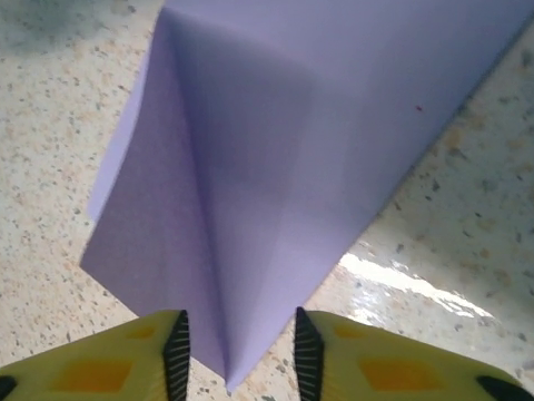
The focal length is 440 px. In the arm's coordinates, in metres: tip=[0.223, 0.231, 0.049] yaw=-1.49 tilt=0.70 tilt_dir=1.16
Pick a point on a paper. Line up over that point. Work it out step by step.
Paper: at (324, 65)
Where the gripper would land: (329, 269)
Gap right in the picture ~ -0.002 m
Gap up in the picture ~ 0.058 m
Picture right, in the arm's axes = (cos(yaw), sin(yaw)) = (cos(-1.49), sin(-1.49)) = (0.081, -0.997)
Picture up, in the arm's axes = (-sin(yaw), cos(yaw)) = (0.997, 0.081)
Move = gap right * picture right + gap up * picture up = -0.002 * (0.081, -0.997) + 0.058 * (0.997, 0.081) = (0.058, 0.007) m
Target = tip + move = (0.223, 0.231) + (0.058, 0.007) = (0.281, 0.238) m
Length of the move = sqrt(0.058**2 + 0.007**2) = 0.058 m
Already lined up (within 0.02 m)? 0.058 >= 0.02, so no
